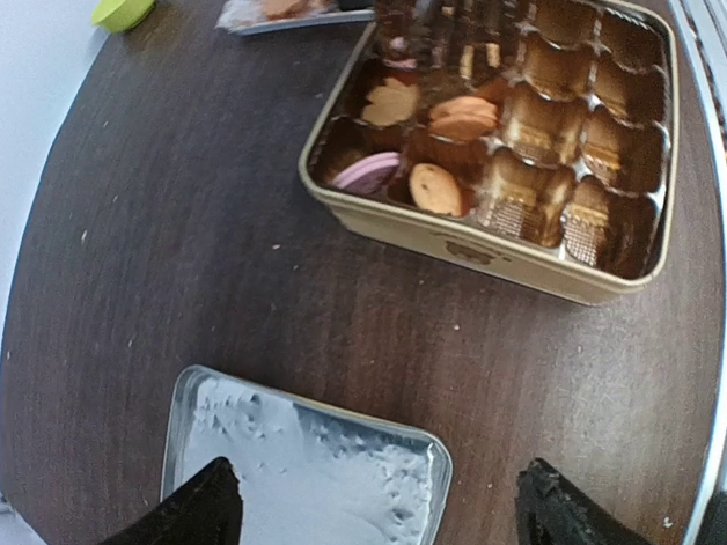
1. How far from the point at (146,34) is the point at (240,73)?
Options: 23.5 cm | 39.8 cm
23.5 cm
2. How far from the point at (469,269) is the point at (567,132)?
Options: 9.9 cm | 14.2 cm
9.9 cm
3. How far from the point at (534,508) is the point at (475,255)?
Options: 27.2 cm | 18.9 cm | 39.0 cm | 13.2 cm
13.2 cm
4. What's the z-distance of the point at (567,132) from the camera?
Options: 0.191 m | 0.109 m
0.191 m
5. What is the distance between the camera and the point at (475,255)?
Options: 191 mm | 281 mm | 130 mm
191 mm
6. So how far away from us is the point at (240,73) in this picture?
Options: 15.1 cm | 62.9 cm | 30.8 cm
30.8 cm
